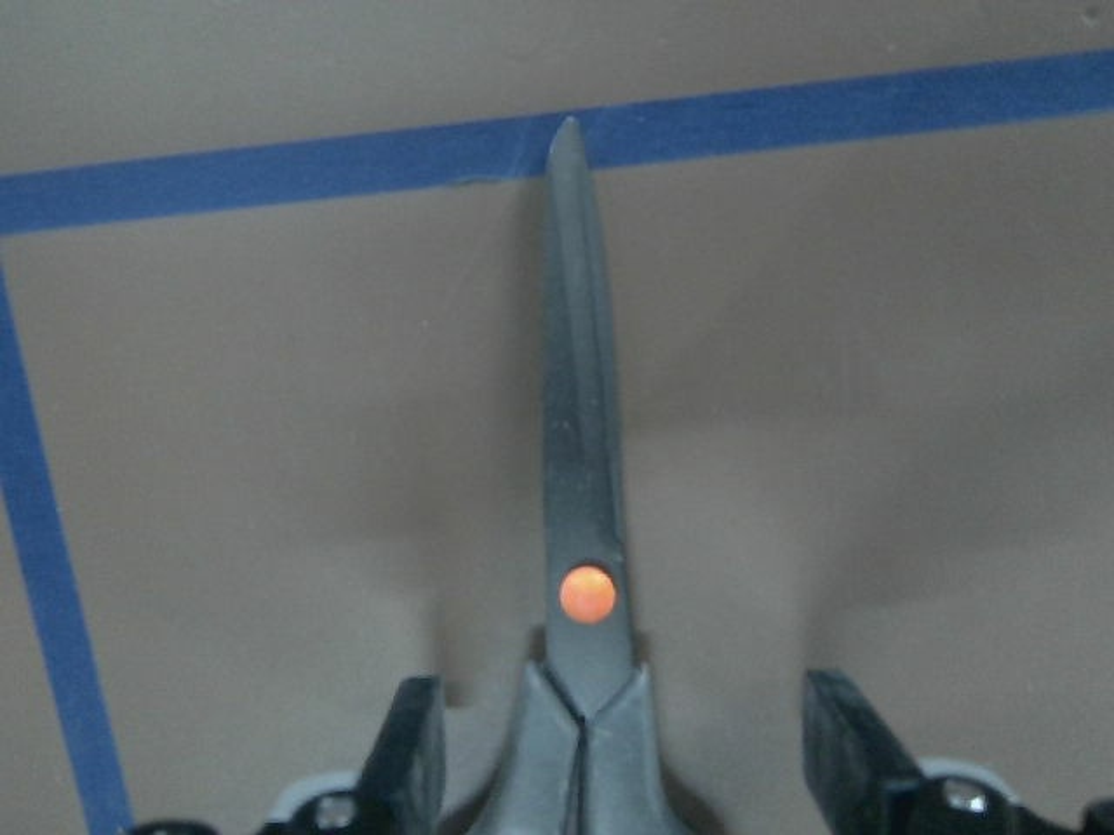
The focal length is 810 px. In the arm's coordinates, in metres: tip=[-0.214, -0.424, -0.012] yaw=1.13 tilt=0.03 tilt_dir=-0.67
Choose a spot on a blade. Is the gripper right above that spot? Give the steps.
Blade: pixel (589, 660)
Where the gripper would land: (620, 711)
Offset right in the picture: about -0.006 m
Offset up in the picture: about 0.017 m
Picture right, in the arm's axes = (cos(yaw), sin(yaw)) = (cos(1.13), sin(1.13)) = (0.427, 0.904)
Picture up, in the arm's axes = (-sin(yaw), cos(yaw)) = (-0.904, 0.427)
Move = offset right * picture right + offset up * picture up = -0.006 * (0.427, 0.904) + 0.017 * (-0.904, 0.427) = (-0.018, 0.002) m
New position = tip + move = (-0.214, -0.424) + (-0.018, 0.002) = (-0.232, -0.422) m
Distance to move = sqrt((-0.018)^2 + 0.002^2) = 0.018 m
Lined up (within 0.02 m)? 0.018 < 0.02, so yes
